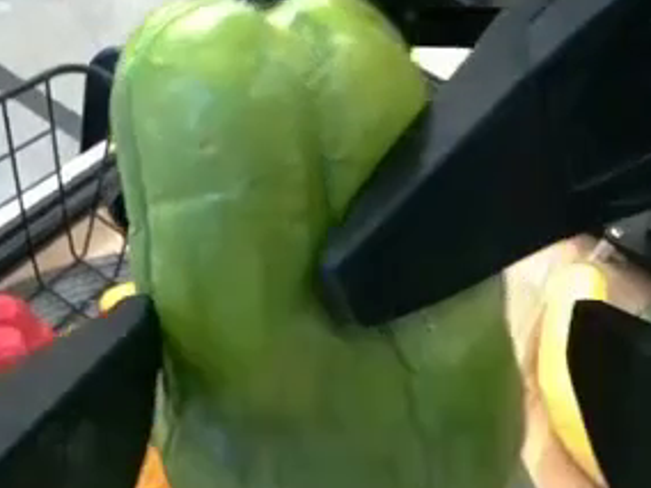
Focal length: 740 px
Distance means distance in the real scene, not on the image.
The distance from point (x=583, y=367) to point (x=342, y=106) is 4.9 centimetres.
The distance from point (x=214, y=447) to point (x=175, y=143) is 4.4 centimetres.
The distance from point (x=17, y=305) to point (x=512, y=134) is 31.4 centimetres.
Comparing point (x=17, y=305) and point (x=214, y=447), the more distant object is point (x=17, y=305).
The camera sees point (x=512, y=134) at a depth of 9.2 centimetres.
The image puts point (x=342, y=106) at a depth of 9.3 centimetres.
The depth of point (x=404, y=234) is 9.3 centimetres.
